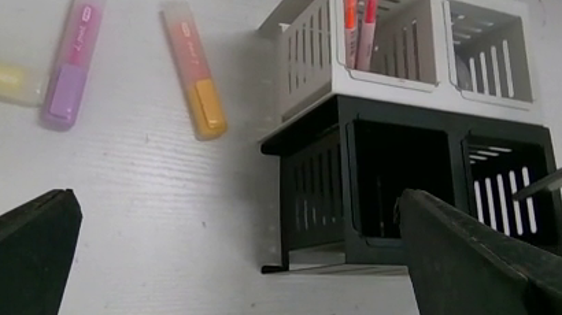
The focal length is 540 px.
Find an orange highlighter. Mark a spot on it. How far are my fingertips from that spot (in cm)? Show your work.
Where the fingertips would meet: pixel (237, 200), depth ≈ 14.9 cm
Orange highlighter: pixel (202, 93), depth ≈ 43.0 cm
Forward = object depth − fingertip depth = 43.0 − 14.9 = 28.1 cm
Right of the fingertips ≈ -3.9 cm
Down from the fingertips ≈ -5.5 cm
Total distance = √(forward² + right² + down²) = √(28.1² + (-3.9)² + (-5.5)²) = 28.9 cm
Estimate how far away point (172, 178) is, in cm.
41.8
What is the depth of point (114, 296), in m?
0.379
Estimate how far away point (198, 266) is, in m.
0.408
